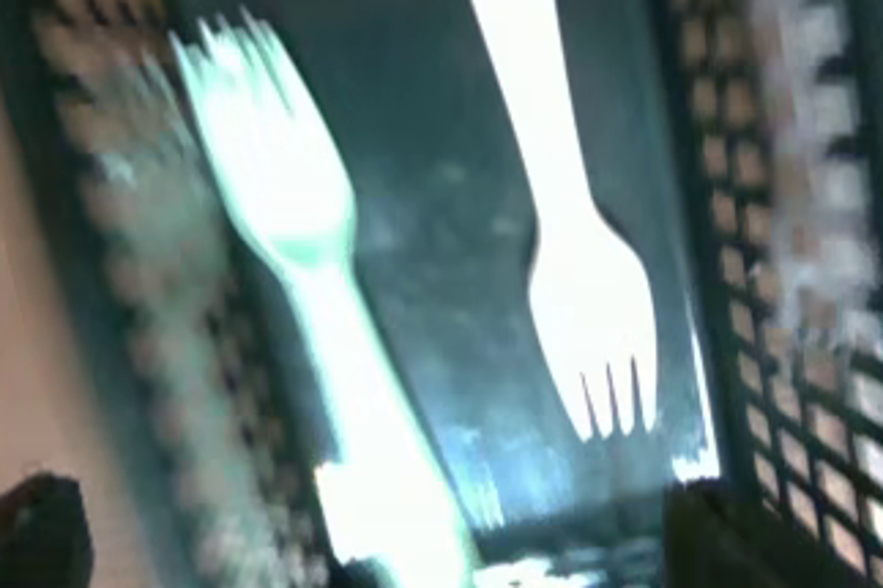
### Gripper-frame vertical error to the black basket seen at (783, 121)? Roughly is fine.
Up 18 millimeters.

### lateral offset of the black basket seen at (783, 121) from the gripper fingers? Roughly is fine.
Right 74 millimeters.

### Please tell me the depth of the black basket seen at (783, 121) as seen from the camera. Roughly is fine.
Around 153 millimeters.

